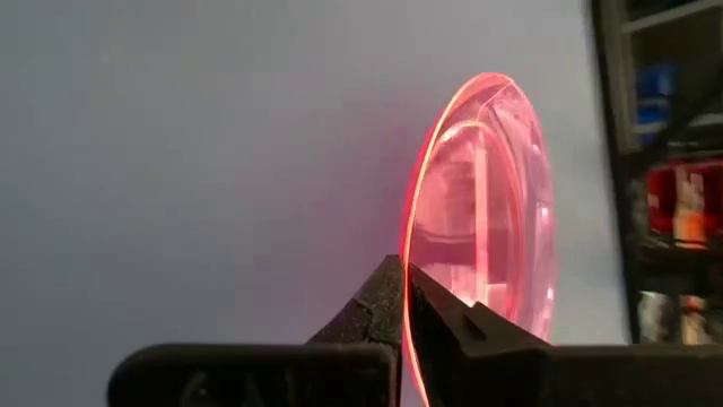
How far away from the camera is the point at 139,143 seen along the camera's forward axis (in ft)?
0.30

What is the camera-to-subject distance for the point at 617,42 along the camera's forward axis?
413 mm

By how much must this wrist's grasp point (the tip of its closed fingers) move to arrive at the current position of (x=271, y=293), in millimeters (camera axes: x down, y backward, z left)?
(10, -9, 40)

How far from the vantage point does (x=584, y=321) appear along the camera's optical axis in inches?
13.67

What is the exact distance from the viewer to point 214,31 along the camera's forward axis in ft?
0.35

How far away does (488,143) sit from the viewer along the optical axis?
0.554 feet

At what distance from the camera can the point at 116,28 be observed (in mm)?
90

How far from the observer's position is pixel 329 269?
0.440 feet

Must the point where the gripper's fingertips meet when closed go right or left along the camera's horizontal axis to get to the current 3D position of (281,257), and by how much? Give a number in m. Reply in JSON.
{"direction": "left", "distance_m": 0.037}

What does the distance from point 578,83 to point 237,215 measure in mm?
381

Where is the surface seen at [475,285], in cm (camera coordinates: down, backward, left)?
(3.6, -16.4, -5.0)

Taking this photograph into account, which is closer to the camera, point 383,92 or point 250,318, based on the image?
point 250,318

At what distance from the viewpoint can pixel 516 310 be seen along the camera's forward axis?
0.18 metres

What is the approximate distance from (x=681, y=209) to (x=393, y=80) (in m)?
3.04

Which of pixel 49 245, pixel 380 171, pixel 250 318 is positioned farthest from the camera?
pixel 380 171

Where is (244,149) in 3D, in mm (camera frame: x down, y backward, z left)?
(-17, -113, 37)

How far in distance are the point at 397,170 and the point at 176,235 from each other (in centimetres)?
9.5

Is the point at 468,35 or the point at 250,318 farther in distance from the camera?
the point at 468,35

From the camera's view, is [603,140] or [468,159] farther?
[603,140]

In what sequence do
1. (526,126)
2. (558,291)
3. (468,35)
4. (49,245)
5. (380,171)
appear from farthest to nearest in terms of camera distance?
1. (558,291)
2. (468,35)
3. (526,126)
4. (380,171)
5. (49,245)

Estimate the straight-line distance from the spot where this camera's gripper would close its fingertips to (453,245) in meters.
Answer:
0.06

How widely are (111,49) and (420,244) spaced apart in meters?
0.11

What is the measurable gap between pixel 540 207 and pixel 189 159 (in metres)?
0.17

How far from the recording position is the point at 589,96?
0.39 metres

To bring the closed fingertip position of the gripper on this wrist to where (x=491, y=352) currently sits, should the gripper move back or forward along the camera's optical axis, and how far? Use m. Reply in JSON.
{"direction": "back", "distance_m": 0.055}

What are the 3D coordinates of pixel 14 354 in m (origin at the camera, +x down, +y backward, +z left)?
(0.031, -0.076, 0.073)

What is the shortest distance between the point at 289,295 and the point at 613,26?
1.571 feet
